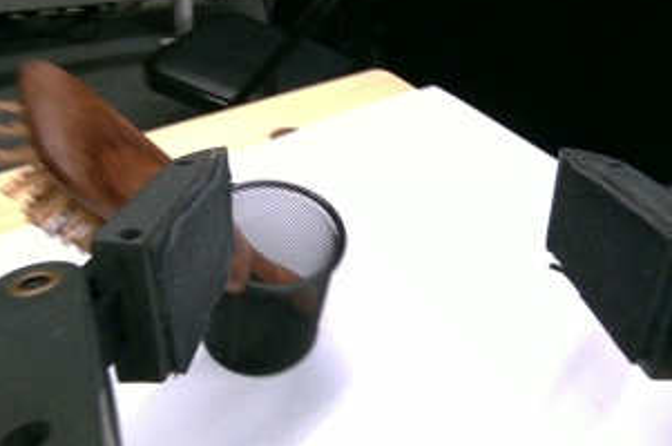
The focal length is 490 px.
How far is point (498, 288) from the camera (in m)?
0.424
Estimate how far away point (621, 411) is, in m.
0.354
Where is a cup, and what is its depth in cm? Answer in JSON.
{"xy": [262, 331], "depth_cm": 28.6}
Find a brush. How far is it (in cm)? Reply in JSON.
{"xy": [88, 161], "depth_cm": 16.3}
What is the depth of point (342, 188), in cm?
48.5
